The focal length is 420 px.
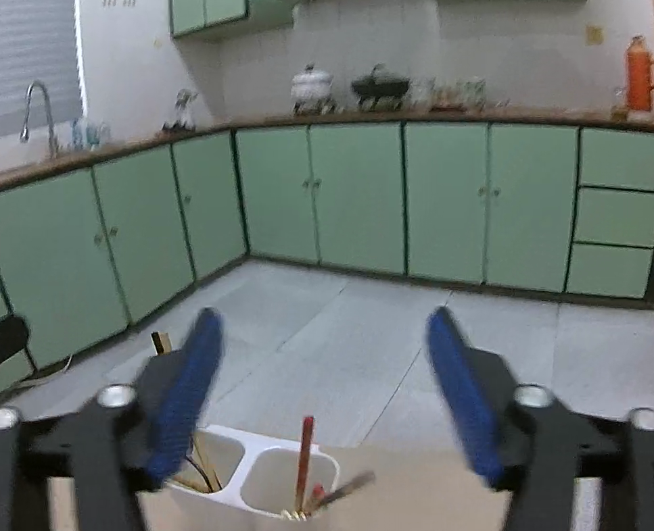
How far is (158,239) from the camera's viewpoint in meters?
1.737

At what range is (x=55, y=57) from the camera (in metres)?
1.549

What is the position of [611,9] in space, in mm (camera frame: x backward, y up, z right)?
(-1337, 1159, 1372)

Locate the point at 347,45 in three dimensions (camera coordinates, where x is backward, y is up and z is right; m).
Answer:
(-2.092, 1.226, 0.116)

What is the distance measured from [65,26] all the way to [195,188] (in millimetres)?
1142

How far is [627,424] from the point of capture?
0.061 m

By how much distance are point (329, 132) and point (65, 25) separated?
4.937 feet

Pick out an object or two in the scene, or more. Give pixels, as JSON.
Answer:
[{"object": "red chopstick", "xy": [306, 455]}, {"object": "holder", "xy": [257, 509]}]

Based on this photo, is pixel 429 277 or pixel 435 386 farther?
pixel 429 277

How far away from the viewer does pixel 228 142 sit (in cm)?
206.2

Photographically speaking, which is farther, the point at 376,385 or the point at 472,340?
the point at 472,340

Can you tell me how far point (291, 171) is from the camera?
1985 mm

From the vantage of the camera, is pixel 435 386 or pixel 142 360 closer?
pixel 435 386

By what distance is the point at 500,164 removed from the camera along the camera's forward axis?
148.4cm

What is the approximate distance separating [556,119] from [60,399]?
82.30 inches

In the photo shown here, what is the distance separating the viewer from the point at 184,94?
2202 millimetres

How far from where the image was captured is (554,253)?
4.949 feet

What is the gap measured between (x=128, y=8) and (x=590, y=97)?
8.279ft
